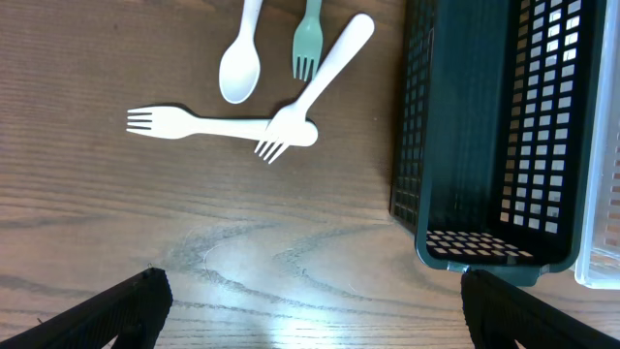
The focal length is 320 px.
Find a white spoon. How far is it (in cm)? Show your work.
Location: (238, 67)
Opposite edges: (238, 103), (240, 21)
Size in the image = √((240 − 238)² + (103 − 21)²) = 82 px
Physical size ≈ 7.1 cm
Depth = focal length × physical size ÷ size in the image = 320 × 7.1 ÷ 82 = 27.7 cm
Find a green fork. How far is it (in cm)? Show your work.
Location: (309, 39)
Opposite edges: (293, 40), (323, 40)
Size in the image = 323 − 293 = 30 px
Physical size ≈ 2.6 cm
Depth = focal length × physical size ÷ size in the image = 320 × 2.6 ÷ 30 = 27.7 cm
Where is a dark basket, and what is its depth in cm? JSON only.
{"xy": [494, 241], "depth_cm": 26.8}
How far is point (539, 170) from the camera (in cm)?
25.8
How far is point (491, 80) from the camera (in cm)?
30.5
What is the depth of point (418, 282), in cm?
30.7
